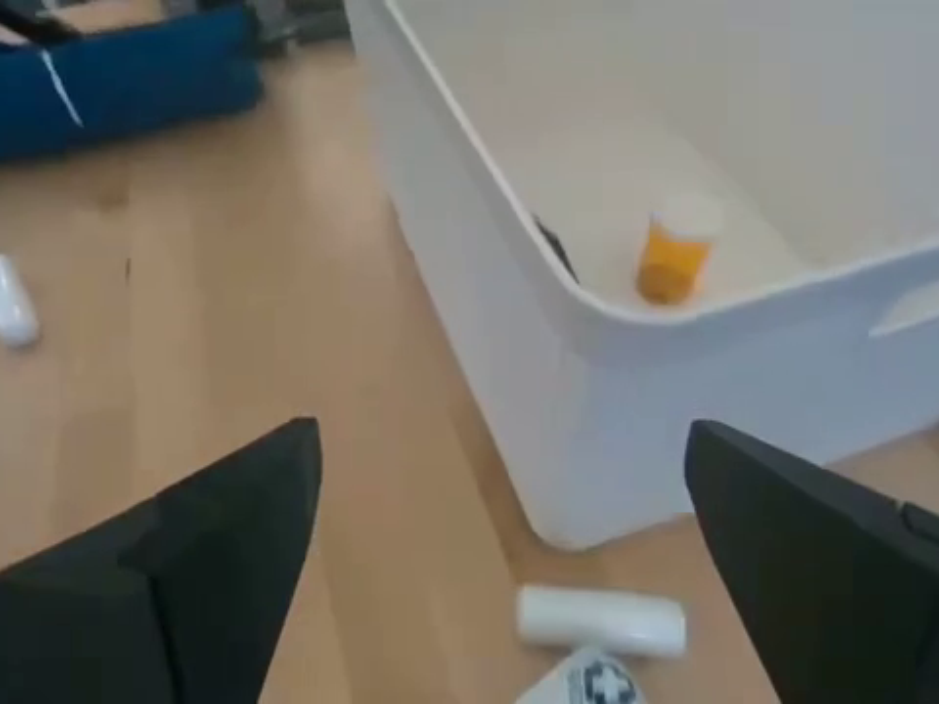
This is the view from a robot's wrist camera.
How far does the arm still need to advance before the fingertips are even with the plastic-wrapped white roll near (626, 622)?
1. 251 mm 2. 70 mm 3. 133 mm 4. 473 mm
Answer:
3
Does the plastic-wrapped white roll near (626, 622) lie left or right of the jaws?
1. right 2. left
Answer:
1
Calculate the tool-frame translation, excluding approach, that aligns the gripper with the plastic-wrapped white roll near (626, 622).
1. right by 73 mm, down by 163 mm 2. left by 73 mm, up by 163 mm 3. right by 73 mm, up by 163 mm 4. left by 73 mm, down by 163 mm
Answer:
1
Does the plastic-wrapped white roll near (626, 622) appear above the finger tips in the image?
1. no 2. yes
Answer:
1
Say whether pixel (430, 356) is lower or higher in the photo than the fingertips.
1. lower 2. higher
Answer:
2
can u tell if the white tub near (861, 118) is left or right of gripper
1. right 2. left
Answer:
1
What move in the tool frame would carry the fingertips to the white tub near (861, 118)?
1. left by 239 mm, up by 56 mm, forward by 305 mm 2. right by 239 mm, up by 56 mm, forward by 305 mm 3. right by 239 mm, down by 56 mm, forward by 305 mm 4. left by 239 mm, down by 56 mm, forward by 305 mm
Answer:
2
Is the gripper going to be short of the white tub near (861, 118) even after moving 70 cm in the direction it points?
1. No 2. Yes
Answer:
1
